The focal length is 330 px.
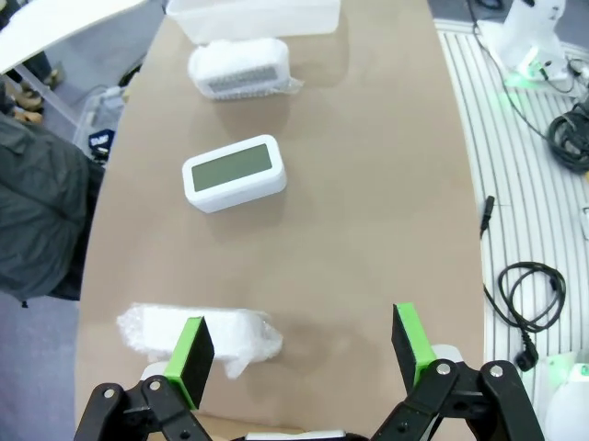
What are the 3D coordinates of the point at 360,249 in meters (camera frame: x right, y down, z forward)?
(0.082, 0.031, 0.427)

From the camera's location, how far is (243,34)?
0.55m

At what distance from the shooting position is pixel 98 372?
16.38 inches

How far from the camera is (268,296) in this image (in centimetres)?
42.3

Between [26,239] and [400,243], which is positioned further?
[26,239]

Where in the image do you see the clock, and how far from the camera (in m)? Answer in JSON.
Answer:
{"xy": [235, 174], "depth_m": 0.431}

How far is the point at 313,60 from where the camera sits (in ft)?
1.75

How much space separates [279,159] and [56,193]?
45.7 cm

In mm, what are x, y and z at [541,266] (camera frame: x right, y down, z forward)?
(448, 75, 493)

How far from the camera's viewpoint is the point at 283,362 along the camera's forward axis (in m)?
0.40

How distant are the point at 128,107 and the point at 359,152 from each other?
1.456 feet

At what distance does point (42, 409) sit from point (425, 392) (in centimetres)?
215.2

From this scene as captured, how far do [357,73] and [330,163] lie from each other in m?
0.18

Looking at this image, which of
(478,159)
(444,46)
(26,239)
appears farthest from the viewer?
(444,46)

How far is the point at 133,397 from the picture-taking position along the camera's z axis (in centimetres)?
9.0

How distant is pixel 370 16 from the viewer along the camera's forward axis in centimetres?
55.5

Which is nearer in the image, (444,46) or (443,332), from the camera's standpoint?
(443,332)

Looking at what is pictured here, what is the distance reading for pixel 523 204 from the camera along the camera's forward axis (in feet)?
1.78
